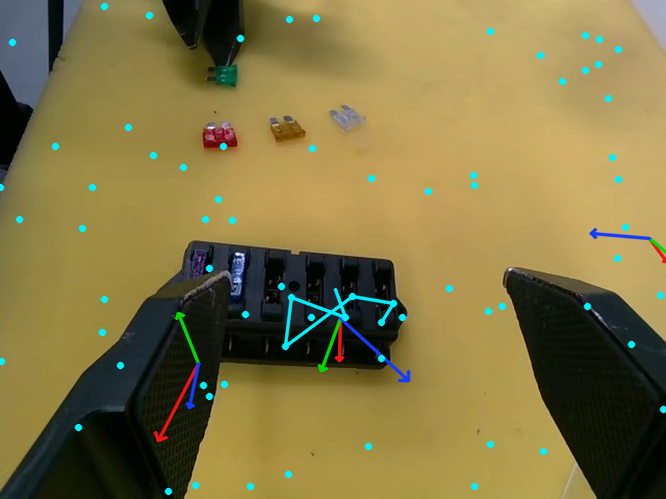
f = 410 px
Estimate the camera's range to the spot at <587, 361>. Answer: 7.1 cm
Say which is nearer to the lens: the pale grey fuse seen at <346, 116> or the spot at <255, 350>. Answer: The spot at <255, 350>
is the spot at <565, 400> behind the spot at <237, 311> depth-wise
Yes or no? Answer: No
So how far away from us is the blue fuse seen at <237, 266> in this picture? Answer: 16.6 cm
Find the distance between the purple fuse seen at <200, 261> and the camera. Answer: 16.8 cm
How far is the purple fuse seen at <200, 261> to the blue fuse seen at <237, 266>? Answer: 1.6 cm
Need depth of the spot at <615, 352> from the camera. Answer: 6.4 cm
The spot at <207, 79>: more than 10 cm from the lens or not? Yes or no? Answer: Yes
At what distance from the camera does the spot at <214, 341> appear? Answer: 9.0 cm
